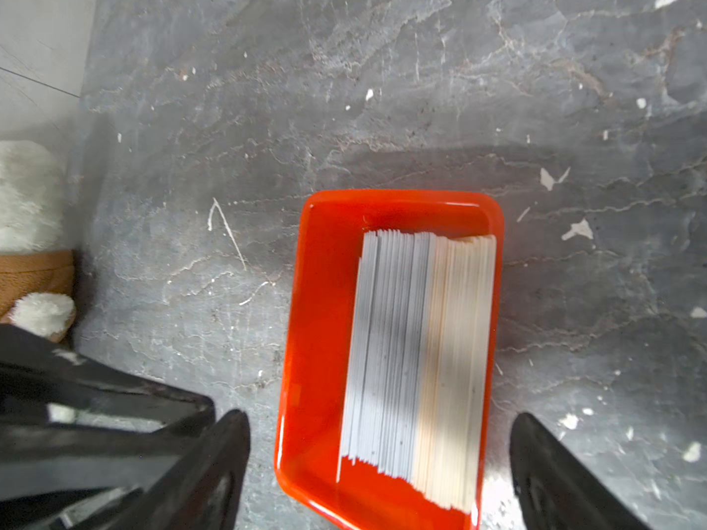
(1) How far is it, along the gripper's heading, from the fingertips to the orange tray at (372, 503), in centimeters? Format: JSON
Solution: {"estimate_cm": 1.8}
